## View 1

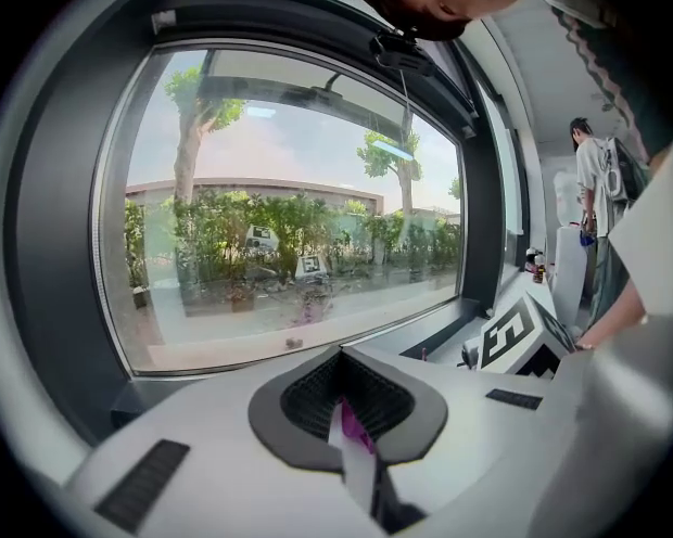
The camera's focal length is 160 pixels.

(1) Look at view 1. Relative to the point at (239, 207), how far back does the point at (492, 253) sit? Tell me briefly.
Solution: Looks like 19.3 cm.
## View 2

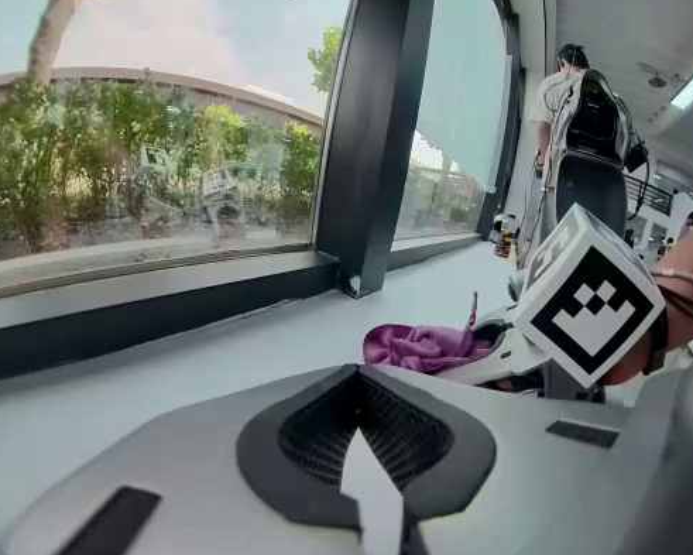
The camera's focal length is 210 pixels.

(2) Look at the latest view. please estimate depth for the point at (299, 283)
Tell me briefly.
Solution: Maybe 29.8 cm.
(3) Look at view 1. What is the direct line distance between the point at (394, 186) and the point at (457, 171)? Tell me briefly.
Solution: Close to 35.5 cm.
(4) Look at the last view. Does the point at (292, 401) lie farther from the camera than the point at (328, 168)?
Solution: No.
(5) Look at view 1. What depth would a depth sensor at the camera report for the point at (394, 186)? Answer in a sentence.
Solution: The depth is 32.1 cm.
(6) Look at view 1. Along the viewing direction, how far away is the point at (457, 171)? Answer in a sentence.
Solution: It's roughly 44.1 cm from the lens.
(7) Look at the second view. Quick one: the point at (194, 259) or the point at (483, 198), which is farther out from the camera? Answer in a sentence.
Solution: The point at (483, 198) is the farther one.
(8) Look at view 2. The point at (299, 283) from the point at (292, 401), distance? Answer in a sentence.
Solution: It's about 23.2 cm.
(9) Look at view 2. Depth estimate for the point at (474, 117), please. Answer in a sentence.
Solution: It's 79.6 cm away.
